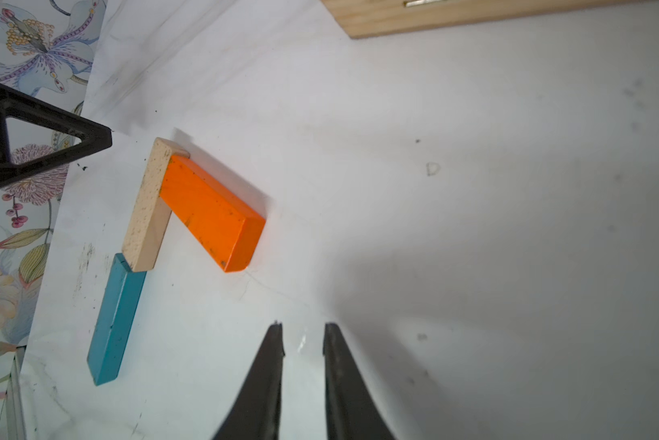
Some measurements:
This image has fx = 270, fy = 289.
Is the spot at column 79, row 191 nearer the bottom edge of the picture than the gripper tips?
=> no
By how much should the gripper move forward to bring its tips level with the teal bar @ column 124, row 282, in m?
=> 0.084 meters
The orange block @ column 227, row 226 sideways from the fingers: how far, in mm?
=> 37 millimeters to the left
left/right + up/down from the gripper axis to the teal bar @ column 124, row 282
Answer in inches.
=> 5.1 inches to the left, 2.3 inches down
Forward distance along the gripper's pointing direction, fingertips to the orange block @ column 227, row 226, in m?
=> 0.048 meters
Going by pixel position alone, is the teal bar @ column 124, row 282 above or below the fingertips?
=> above
